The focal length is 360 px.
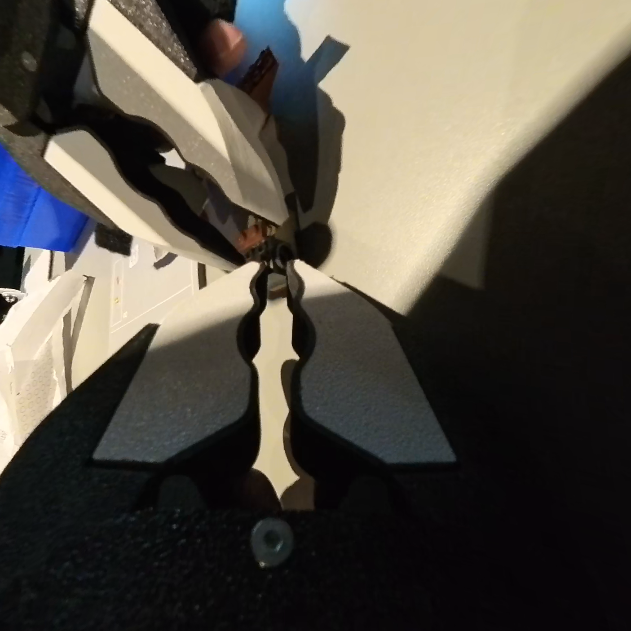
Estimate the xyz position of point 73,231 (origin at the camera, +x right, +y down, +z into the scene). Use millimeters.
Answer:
(-267, -92, 366)

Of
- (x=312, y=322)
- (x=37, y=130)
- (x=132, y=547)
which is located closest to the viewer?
(x=132, y=547)

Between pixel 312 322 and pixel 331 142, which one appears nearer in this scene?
pixel 312 322

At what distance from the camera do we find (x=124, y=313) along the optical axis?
262mm

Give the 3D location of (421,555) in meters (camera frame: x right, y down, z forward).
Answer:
(0.014, 0.032, 0.051)

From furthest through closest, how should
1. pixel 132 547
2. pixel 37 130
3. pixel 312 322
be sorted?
pixel 37 130 → pixel 312 322 → pixel 132 547

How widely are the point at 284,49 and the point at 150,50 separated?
0.337 ft

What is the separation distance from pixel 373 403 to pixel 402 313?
0.057 meters

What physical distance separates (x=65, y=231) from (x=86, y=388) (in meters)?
0.379

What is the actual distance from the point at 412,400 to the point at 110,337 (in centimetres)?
26.7

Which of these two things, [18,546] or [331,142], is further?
[331,142]

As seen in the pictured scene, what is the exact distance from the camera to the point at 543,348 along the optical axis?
0.335ft

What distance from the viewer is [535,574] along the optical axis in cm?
5.5

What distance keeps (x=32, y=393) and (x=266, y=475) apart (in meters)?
0.285

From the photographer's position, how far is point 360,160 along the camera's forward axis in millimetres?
146

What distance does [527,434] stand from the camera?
0.335 feet

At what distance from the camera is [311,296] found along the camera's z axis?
0.348 feet

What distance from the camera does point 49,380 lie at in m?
0.322

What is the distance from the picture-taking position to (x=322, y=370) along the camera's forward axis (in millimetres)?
82

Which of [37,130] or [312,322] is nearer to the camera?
[312,322]

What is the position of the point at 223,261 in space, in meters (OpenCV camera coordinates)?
(-0.040, -0.024, 0.153)

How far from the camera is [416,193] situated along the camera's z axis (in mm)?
129
